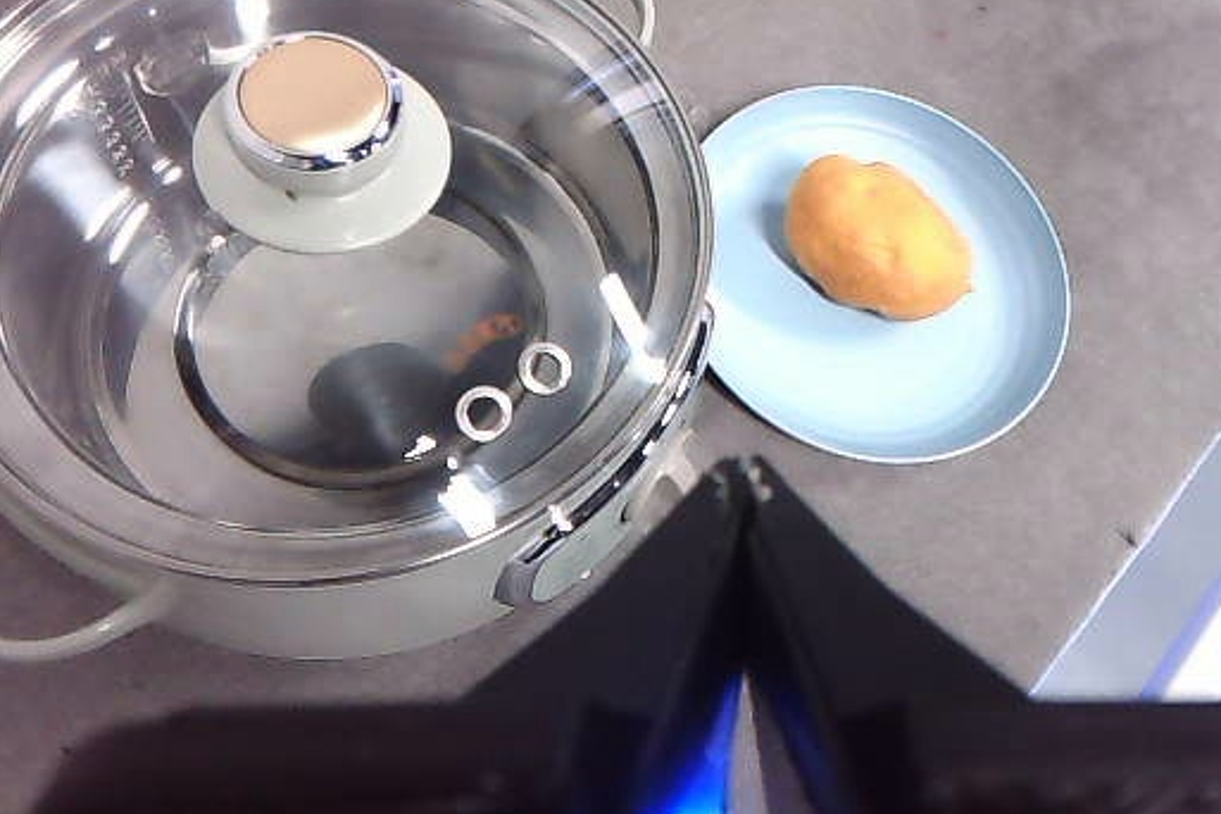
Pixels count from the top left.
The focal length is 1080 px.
<question>To tow the potato over to the lid, which way should the robot drag it, left or right?
1) right 2) left</question>
<answer>2)</answer>
<question>Listing the lid and the potato by position from left to right, someone accidentally reversed the order. Which ended up first, the lid or the potato?
1) the potato 2) the lid</question>
<answer>1)</answer>
<question>If a sonar at the camera pinged, whose echo would come back last, the potato or the lid?
1) the lid 2) the potato</question>
<answer>2)</answer>
<question>To group a napkin with the plate at pixel 977,360, which side of the photo, right or left, should it be placed on?
1) right 2) left</question>
<answer>1)</answer>
<question>Cutting away the image from the top down, is the potato gone before the steamer?
1) yes 2) no</question>
<answer>1)</answer>
